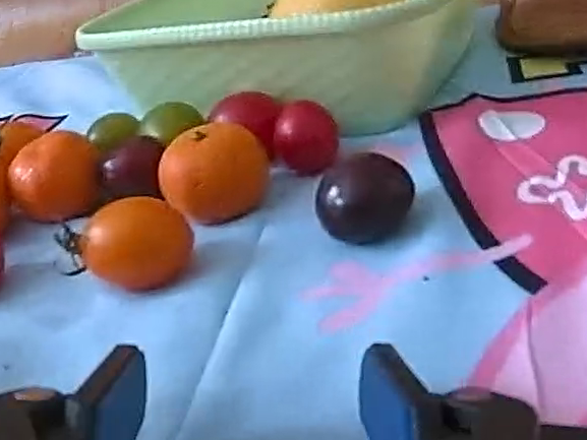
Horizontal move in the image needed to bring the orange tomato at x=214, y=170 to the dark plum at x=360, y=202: right.
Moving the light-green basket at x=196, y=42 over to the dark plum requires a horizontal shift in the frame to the right.
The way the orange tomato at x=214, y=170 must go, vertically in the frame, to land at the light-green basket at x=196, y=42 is up.
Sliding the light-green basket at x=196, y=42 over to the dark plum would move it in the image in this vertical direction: down.
